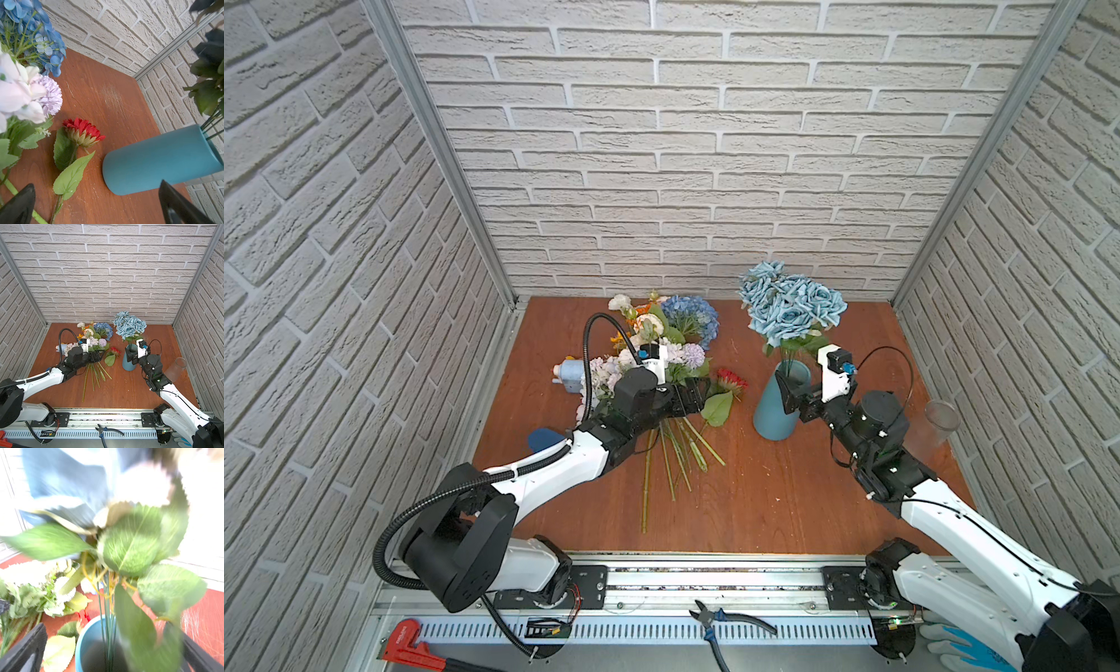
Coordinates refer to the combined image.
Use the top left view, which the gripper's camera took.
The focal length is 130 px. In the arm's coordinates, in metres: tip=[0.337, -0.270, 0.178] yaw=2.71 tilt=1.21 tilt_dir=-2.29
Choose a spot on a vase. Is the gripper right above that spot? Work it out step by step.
Vase: pixel (160, 161)
Where the gripper would land: (33, 206)
Offset right in the image ≈ 0.153 m
Offset up in the image ≈ 0.057 m
Image right, in the arm's axes = (cos(yaw), sin(yaw)) = (cos(2.71), sin(2.71)) = (-0.908, 0.418)
Image up, in the arm's axes = (-sin(yaw), cos(yaw)) = (-0.418, -0.908)
Move = offset right × image right + offset up × image up = 0.153 × (-0.908, 0.418) + 0.057 × (-0.418, -0.908) = (-0.163, 0.012) m
Target = tip + move = (0.337, -0.270) + (-0.163, 0.012) = (0.174, -0.258) m
Distance to move = √((-0.163)² + 0.012²) = 0.163 m
Lined up (within 0.02 m)? 0.163 ≥ 0.02, so no
